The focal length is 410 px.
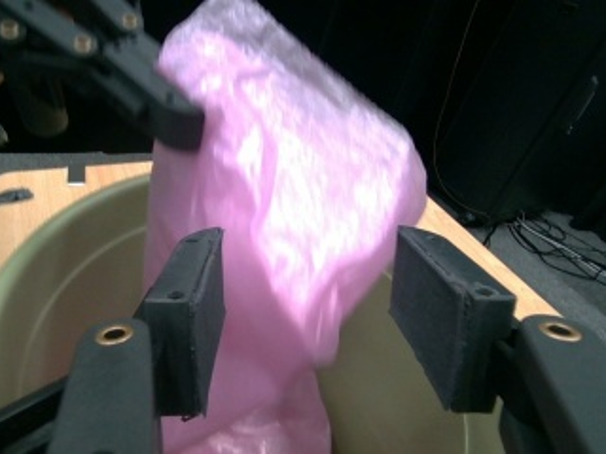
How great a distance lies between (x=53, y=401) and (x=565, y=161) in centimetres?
207.0

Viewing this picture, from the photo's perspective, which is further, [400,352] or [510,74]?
[510,74]

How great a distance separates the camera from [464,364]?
0.076 meters

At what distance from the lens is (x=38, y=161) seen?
1.373 metres

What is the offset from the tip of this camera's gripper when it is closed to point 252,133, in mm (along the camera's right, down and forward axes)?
(-18, -40, 32)

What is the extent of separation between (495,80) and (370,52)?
45.1 cm

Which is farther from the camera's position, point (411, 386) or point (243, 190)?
point (411, 386)

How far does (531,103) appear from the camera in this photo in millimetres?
1475

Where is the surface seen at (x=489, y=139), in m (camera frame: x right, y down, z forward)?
(0.698, -0.332, 1.602)

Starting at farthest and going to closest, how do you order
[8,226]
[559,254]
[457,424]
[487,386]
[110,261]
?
1. [559,254]
2. [8,226]
3. [110,261]
4. [457,424]
5. [487,386]

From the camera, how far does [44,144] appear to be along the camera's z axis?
4.361 ft

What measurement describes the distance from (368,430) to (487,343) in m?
0.205

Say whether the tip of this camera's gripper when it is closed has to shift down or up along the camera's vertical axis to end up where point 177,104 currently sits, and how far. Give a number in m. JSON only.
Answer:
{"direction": "up", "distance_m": 0.048}

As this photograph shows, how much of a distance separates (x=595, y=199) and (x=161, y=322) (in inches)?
93.69

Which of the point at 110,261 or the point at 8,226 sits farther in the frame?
the point at 8,226

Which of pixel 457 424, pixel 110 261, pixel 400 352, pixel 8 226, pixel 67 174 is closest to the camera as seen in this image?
pixel 457 424

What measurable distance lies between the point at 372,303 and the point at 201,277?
197mm

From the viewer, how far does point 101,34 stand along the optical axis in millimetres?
159

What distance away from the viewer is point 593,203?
79.10 inches

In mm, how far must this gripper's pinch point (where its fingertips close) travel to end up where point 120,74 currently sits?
85

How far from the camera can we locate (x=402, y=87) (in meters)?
1.606

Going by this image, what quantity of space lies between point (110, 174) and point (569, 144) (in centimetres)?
173.9

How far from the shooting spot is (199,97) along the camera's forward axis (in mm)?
143

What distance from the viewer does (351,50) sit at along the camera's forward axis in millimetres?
1506

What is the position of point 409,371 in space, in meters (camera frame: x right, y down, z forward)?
(0.059, 0.080, 0.232)

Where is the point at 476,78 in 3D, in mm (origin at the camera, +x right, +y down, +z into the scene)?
(625, -540, 1537)

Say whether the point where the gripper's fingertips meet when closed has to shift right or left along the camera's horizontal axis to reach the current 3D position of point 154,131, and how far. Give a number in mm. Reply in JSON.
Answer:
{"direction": "left", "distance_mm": 53}
